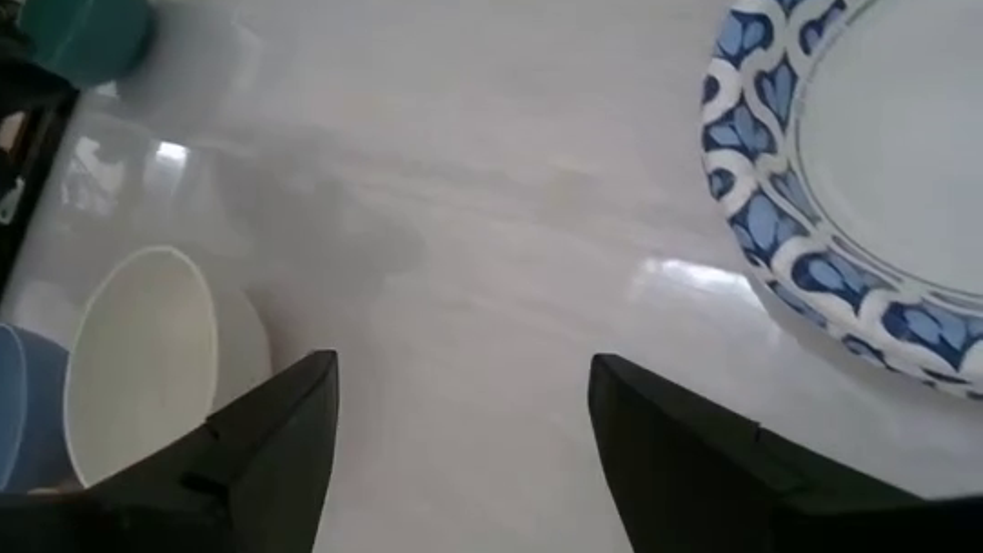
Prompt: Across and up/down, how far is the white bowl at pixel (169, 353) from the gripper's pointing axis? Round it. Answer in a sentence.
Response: The gripper should go 17 centimeters left and 13 centimeters down.

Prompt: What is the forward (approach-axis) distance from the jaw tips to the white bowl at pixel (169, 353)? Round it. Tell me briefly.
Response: Looks like 25 centimeters.

